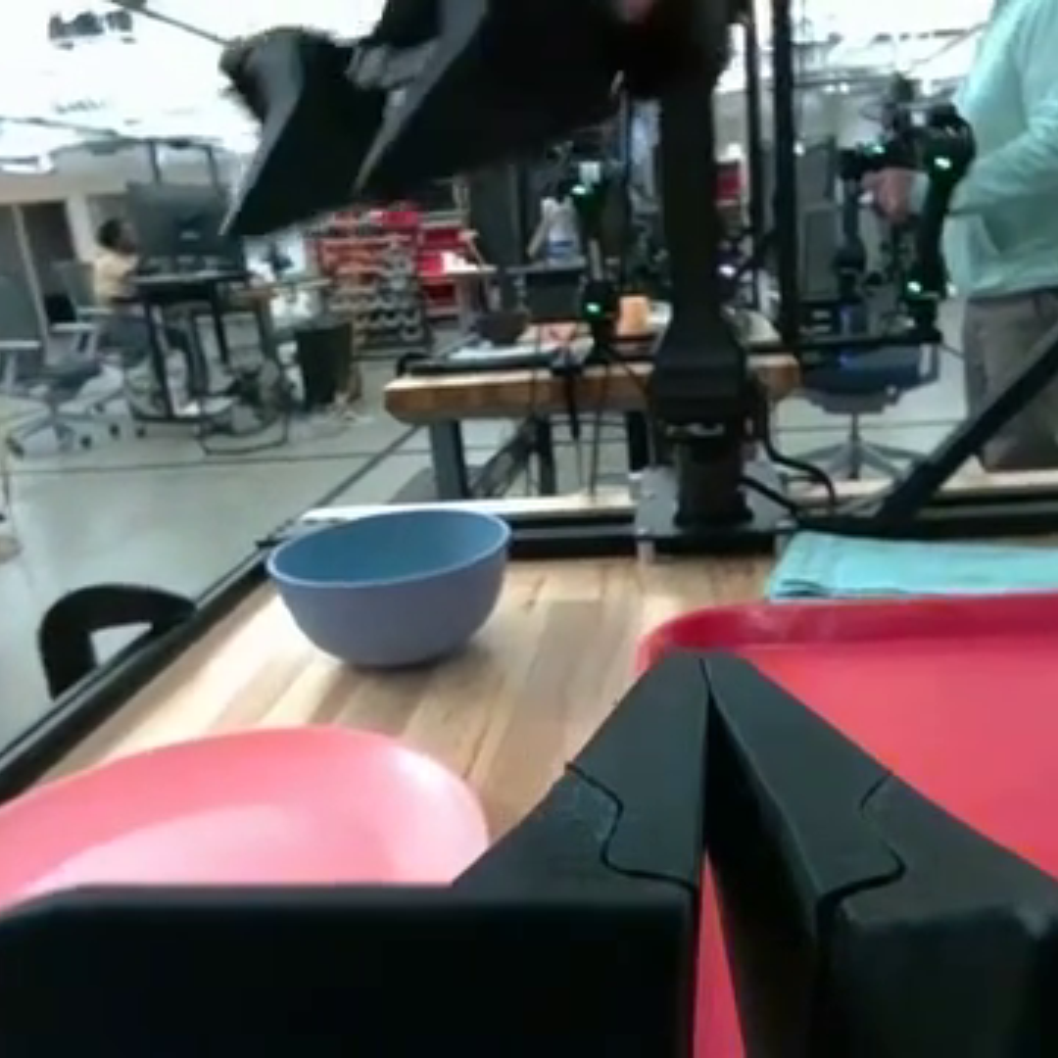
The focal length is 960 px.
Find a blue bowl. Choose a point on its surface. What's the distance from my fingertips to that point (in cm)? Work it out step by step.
Where the fingertips would meet: pixel (711, 703), depth ≈ 11.0 cm
Blue bowl: pixel (377, 601), depth ≈ 57.0 cm
Ahead = object depth − fingertip depth = 57.0 − 11.0 = 46.0 cm
Right of the fingertips ≈ -15.7 cm
Down from the fingertips ≈ 2.0 cm
Distance = √(ahead² + right² + down²) = √(46.0² + (-15.7)² + 2.0²) = 48.6 cm
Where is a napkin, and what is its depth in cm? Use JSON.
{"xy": [836, 568], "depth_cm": 69.6}
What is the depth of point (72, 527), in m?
3.82
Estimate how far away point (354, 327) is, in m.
5.22
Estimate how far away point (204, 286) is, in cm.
495.6
